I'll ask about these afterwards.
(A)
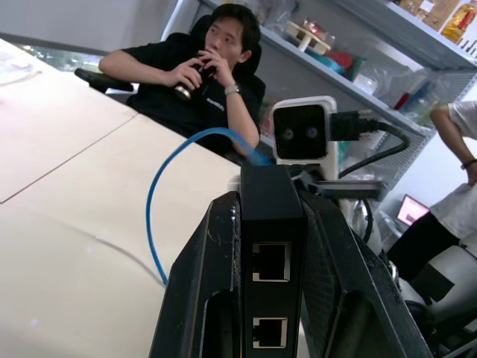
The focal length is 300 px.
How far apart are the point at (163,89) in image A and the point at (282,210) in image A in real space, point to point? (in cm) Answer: 105.5
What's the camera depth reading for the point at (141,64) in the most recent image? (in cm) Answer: 100.9
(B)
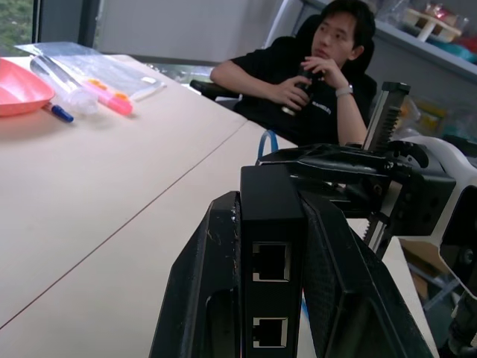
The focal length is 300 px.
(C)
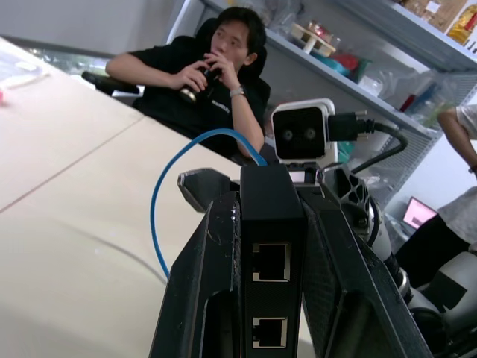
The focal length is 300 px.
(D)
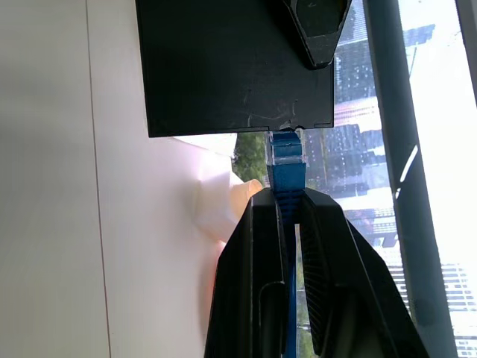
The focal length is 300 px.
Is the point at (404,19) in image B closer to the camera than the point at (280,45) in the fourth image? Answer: No
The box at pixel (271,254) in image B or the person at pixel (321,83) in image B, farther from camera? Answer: person
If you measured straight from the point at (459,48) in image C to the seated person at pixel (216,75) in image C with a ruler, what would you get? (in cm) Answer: 121.6
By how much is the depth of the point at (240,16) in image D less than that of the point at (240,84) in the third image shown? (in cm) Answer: 90.3
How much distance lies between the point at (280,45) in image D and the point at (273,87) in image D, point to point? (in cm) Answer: 1.2
